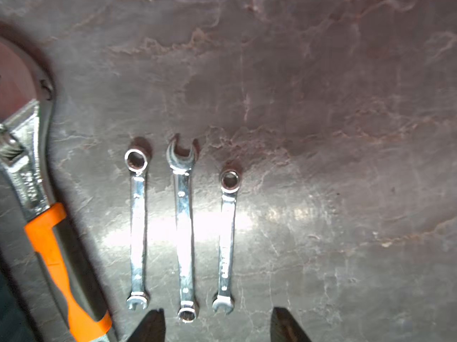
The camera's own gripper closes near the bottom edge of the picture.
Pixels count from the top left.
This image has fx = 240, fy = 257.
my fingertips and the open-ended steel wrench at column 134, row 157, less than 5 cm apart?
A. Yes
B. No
B
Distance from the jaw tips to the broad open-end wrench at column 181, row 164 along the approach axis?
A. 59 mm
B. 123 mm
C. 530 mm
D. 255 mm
A
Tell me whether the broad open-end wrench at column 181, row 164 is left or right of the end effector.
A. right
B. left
B
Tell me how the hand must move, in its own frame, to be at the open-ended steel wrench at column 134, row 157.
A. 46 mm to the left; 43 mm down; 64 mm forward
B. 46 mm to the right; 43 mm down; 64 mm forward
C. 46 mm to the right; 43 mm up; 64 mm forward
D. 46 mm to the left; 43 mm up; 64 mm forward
D
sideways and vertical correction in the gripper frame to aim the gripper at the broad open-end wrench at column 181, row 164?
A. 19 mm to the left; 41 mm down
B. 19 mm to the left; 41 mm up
B
